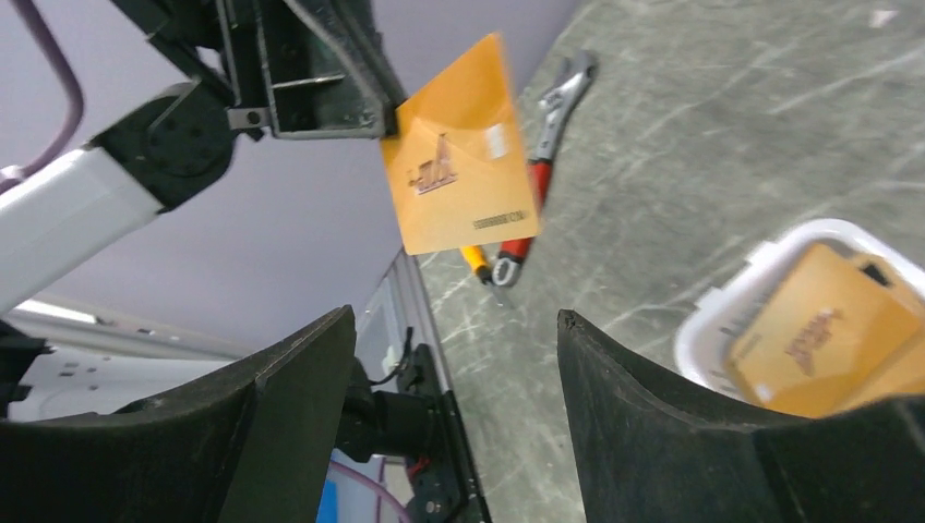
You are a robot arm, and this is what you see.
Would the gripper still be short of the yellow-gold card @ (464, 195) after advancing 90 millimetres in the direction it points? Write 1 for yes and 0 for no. 0
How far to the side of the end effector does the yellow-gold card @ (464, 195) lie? 3 millimetres right
